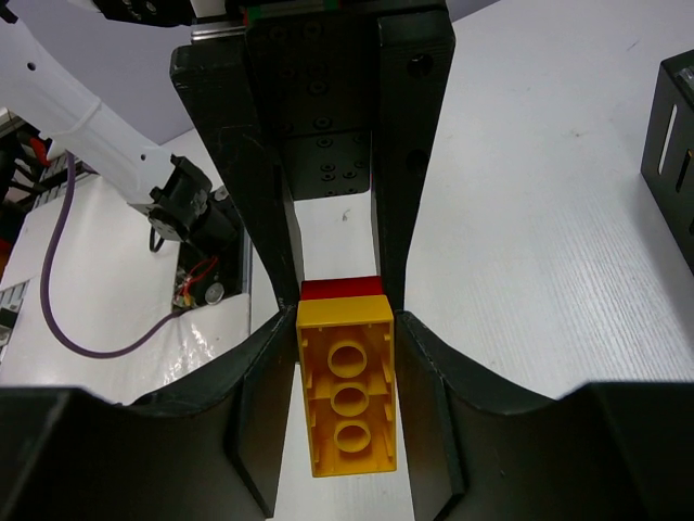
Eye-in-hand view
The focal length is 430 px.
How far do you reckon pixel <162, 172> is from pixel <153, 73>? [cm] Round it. 32
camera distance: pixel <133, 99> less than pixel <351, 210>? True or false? False.
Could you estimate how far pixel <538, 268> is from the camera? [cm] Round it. 40
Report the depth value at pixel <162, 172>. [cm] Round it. 48
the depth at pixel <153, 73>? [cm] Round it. 70
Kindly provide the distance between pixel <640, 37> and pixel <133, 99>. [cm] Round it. 74
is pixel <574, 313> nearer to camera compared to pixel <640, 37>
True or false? True.
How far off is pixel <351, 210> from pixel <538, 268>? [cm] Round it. 23
